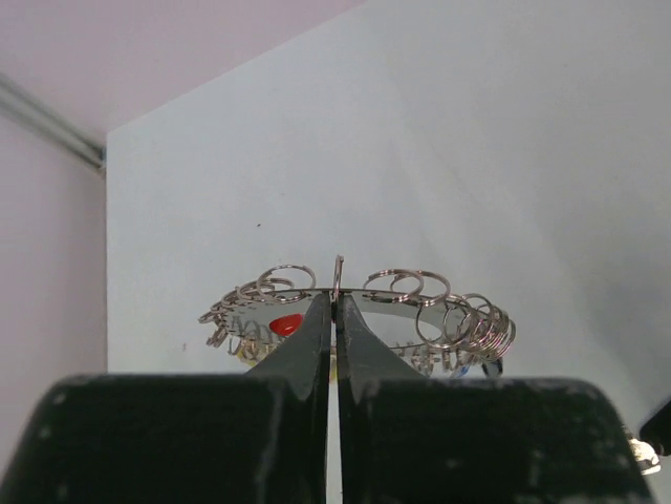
how far away is pixel (138, 469) from the camera in this shot
In meters, please. Tell me briefly. Approximately 0.03 m.
How far does pixel (510, 200) lie from the point of view of this shot in meters? Tell me briefly. That's 0.39 m.
Which of these two is further from the camera: pixel (515, 273), pixel (2, 248)? Tell me briefly. It's pixel (2, 248).
Depth of pixel (99, 27) from the viewer in meters? Tell me briefly. It's 0.50 m away.
What depth would a depth sensor at the camera report for pixel (372, 114) in meters? Tell me briefly. Maybe 0.48 m.
is the camera less than 0.3 m away from pixel (302, 198) nope
